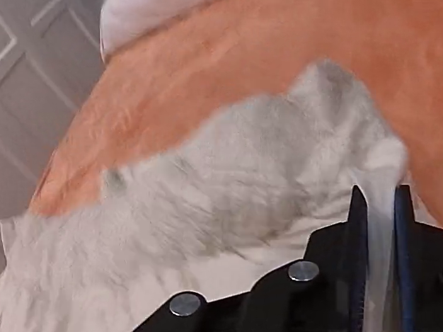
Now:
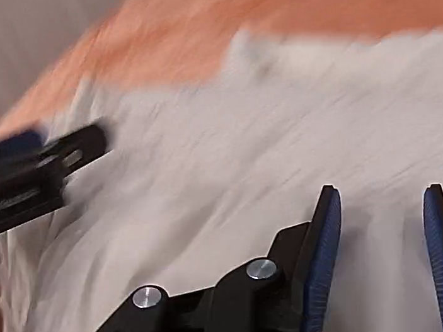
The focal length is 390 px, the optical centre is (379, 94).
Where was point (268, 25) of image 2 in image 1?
[141, 146]
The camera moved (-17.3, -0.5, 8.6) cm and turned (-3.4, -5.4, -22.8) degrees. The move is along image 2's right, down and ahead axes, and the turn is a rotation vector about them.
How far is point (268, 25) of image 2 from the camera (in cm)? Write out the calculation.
In image 1: (141, 146)
Lens distortion: too large to triangulate
Depth by eye: about 44.8 cm
